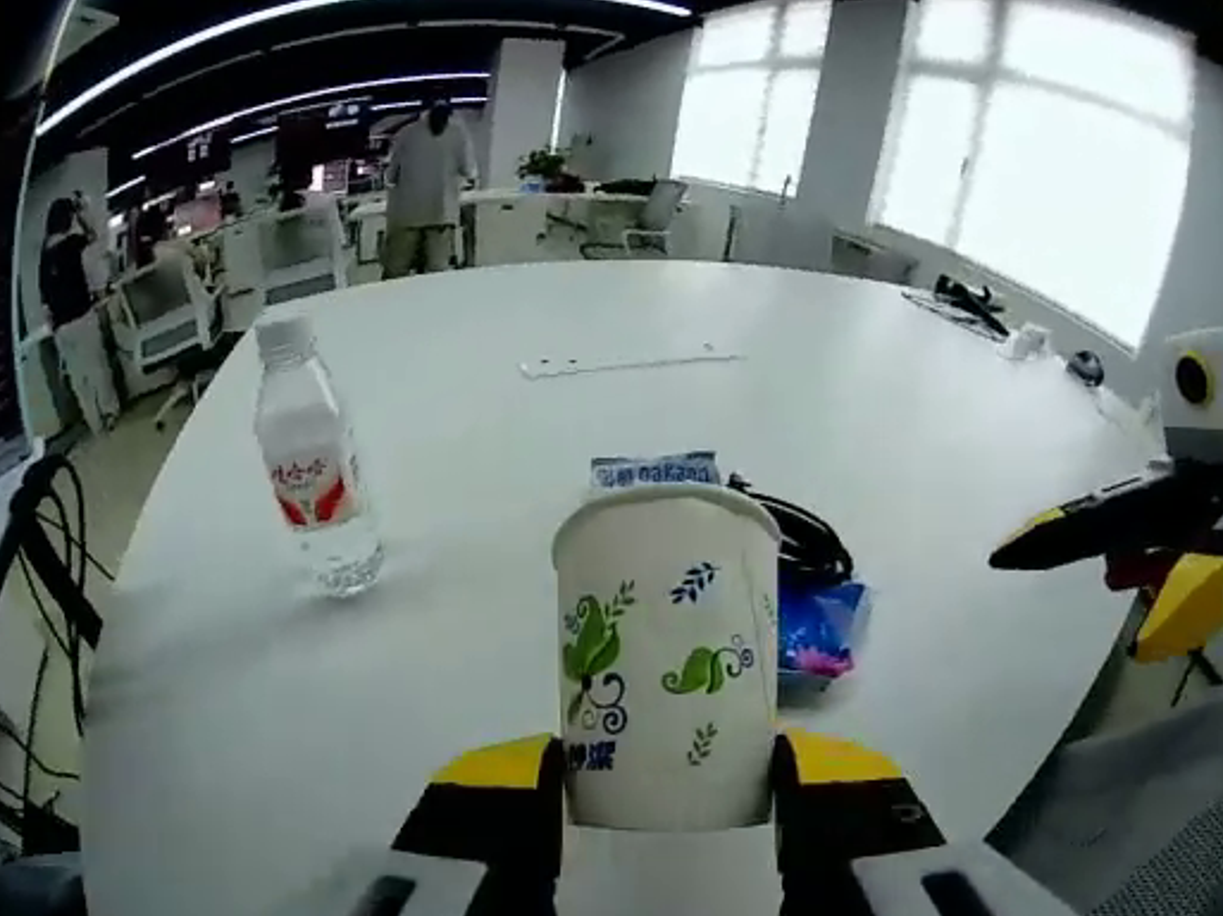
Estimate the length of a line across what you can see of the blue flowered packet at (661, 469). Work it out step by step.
True size ~ 9.7 cm
Edge pixels: (592, 471), (716, 468)
Apparent size = sqrt((716 - 592)**2 + (471 - 468)**2) = 124 px
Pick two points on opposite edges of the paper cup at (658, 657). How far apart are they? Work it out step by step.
True size ~ 5.2 cm
Edge pixels: (559, 657), (775, 657)
Apparent size = 775 - 559 = 216 px
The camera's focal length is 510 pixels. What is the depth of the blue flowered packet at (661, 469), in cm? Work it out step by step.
Depth = focal length * true size / apparent size = 510 * 9.7 / 124 = 39.9 cm
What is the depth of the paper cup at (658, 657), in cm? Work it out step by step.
Depth = focal length * true size / apparent size = 510 * 5.2 / 216 = 12.3 cm
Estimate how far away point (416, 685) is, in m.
0.243
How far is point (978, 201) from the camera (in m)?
1.888
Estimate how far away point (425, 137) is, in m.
1.828
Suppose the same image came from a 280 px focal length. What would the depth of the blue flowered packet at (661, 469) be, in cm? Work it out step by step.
Depth = focal length * true size / apparent size = 280 * 9.7 / 124 = 21.9 cm
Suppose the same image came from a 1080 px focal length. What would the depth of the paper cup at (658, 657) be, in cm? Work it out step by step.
Depth = focal length * true size / apparent size = 1080 * 5.2 / 216 = 26.0 cm
